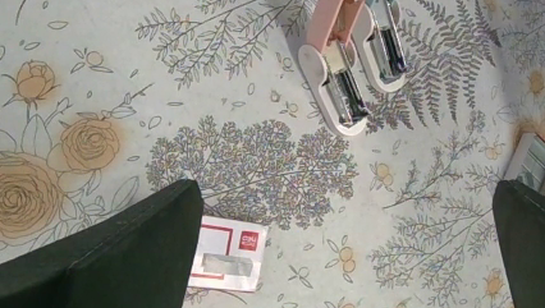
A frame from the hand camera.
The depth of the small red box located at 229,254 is 12 in.
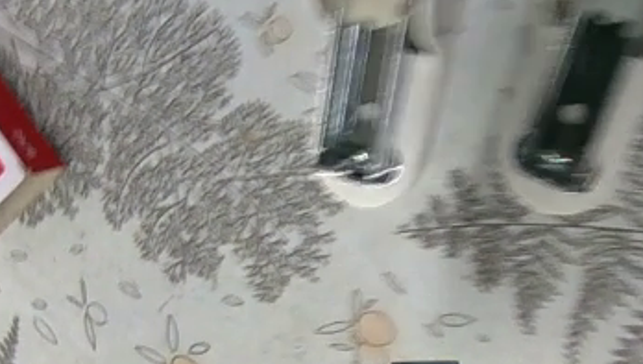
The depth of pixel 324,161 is 7 in.
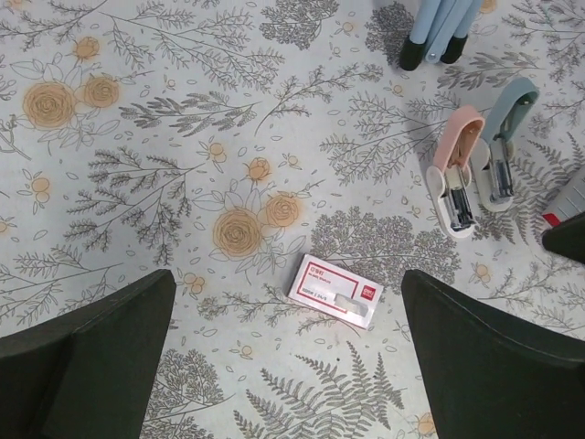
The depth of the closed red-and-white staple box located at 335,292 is 12 in.
